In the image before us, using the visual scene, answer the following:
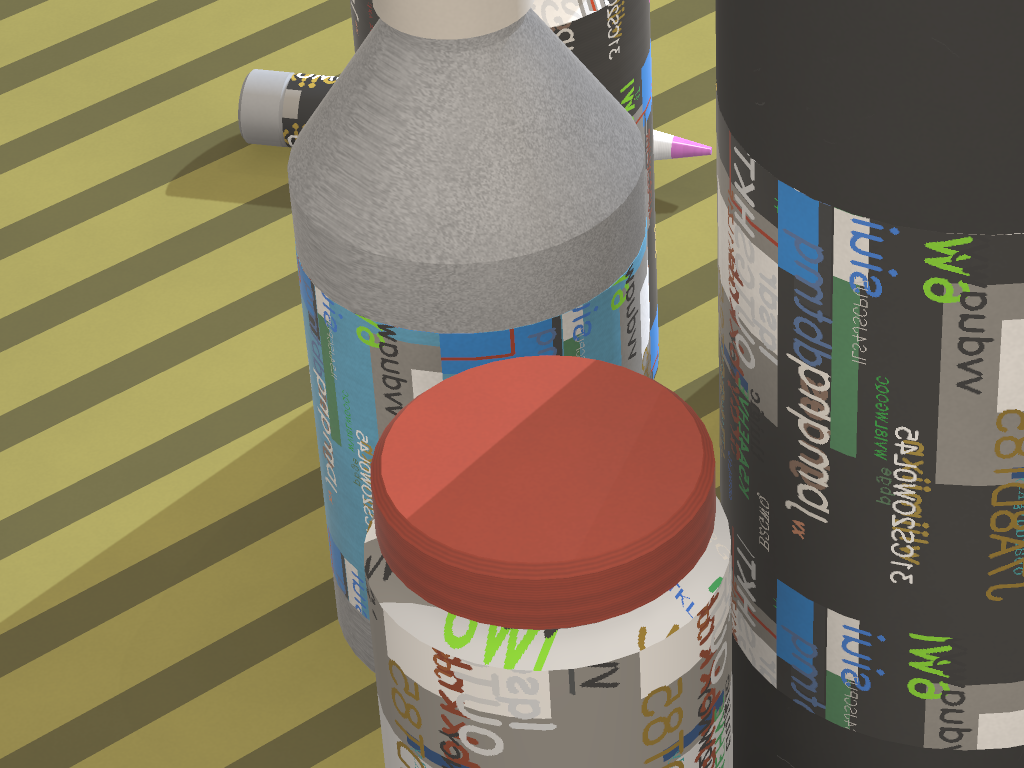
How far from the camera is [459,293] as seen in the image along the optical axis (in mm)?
582

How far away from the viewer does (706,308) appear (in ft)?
2.45

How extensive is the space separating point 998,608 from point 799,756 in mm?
60

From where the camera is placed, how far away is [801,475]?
0.55 meters

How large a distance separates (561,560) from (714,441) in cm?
19.5

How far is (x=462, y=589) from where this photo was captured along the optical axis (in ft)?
1.72

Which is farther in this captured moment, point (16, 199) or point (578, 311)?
point (16, 199)

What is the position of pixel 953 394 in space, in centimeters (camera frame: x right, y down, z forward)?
(7.3, 0.2, 52.5)

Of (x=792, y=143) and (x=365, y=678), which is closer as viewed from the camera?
(x=792, y=143)

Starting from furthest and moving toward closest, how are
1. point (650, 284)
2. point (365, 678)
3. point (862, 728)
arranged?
point (650, 284) > point (365, 678) > point (862, 728)

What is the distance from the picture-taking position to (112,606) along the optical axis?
677 mm

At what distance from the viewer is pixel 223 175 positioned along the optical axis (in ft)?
2.63

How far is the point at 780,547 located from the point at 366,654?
121 mm

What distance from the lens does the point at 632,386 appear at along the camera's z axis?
0.55 metres

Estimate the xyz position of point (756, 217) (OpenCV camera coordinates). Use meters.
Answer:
(0.041, -0.028, 0.530)

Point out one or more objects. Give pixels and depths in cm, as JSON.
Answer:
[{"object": "jar", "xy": [550, 574], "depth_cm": 51.8}]

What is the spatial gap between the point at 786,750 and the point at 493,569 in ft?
0.34

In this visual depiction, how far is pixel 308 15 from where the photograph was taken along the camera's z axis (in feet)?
2.81
